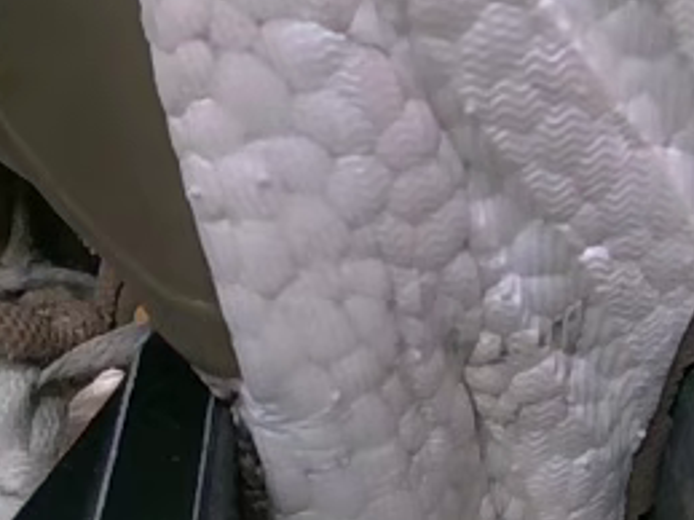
Operator: What is the depth value of the white sole at (459,194)?
Robot: 64 mm.
Operator: What is the depth value of the surface at (41,510)?
Robot: 66 mm.
Operator: What is the depth value of the surface at (491,475)?
Robot: 76 mm.
Operator: What is the depth value of the surface at (566,210)?
Robot: 64 mm.
Operator: What is the depth value of the surface at (446,229)?
Robot: 65 mm.
Operator: What is the depth value of the surface at (413,245)?
Robot: 64 mm.
Operator: From the camera, how far is the surface at (309,162)?
Robot: 61 mm.
Operator: how far away is the surface at (673,237) from the camera in this shot
Robot: 65 mm.
